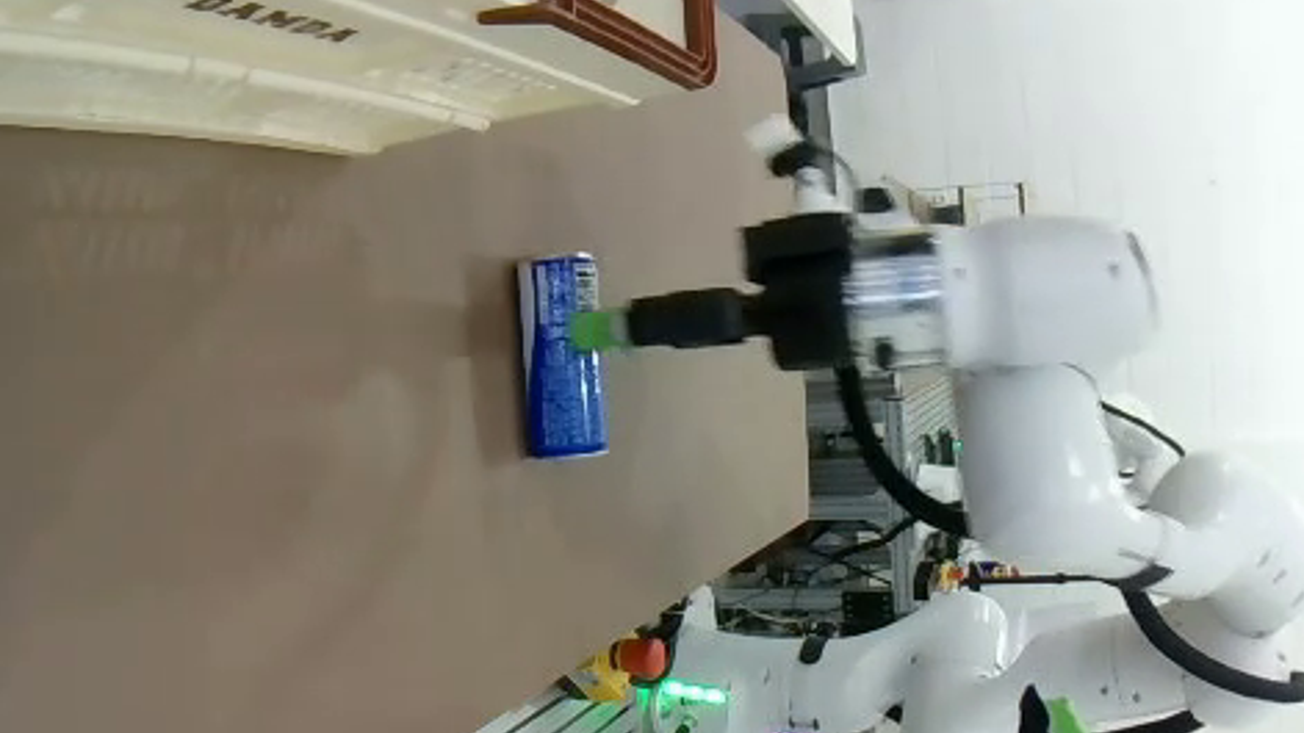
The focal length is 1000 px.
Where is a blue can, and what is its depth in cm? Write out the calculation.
Location: (566, 380)
Opposite edges: (557, 258), (568, 457)
Size in pixels = sqrt((568 - 557)**2 + (457 - 258)**2) = 199 px
True size ~ 13.3 cm
Distance = focal length * true size / size in pixels = 1000 * 13.3 / 199 = 66.8 cm
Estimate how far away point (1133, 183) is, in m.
3.958
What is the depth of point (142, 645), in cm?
37.9
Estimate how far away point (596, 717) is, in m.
1.041
